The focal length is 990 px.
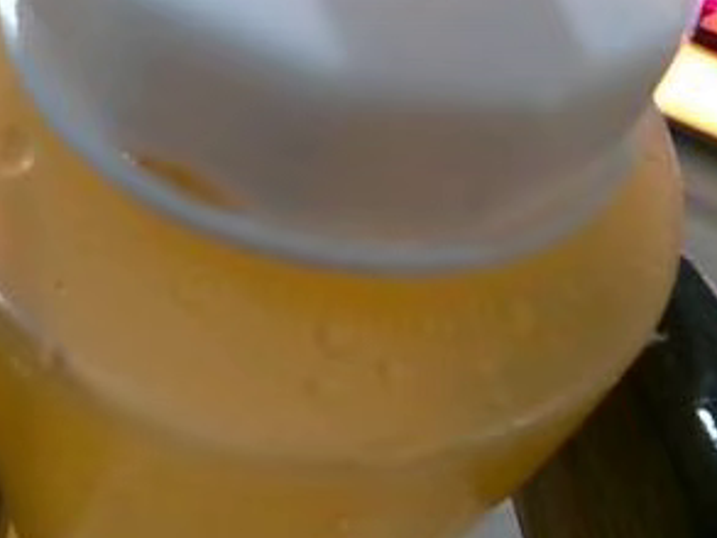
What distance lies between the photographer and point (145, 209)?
5.8 cm

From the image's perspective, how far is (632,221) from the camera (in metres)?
0.069

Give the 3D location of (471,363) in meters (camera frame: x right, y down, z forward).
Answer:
(0.006, 0.005, 0.063)

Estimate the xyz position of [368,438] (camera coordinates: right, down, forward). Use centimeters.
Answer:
(0.0, 1.0, 6.0)

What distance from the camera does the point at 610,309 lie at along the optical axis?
67 mm

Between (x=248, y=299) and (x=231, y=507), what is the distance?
0.014m

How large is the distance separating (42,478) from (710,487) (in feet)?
0.137

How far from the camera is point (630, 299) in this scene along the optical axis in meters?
0.068

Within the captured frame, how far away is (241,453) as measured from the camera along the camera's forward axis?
0.191 ft

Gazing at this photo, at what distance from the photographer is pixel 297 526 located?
0.218ft

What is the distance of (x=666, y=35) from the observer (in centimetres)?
6.3

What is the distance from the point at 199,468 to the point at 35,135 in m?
0.022

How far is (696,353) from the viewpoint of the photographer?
70 mm

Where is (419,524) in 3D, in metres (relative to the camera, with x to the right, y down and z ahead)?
(0.004, 0.017, 0.070)

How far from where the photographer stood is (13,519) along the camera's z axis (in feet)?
0.243
